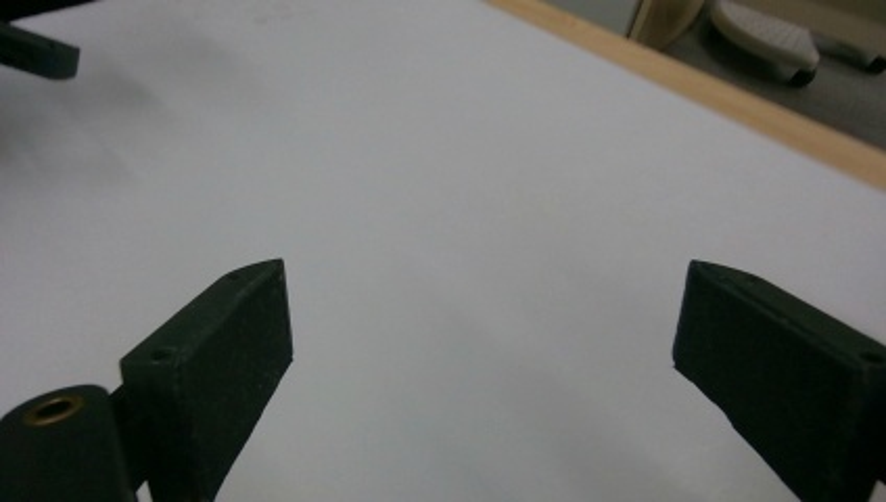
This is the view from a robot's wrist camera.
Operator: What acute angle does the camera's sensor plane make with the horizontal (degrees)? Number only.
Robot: 37
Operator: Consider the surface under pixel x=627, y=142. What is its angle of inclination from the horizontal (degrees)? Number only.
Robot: 0
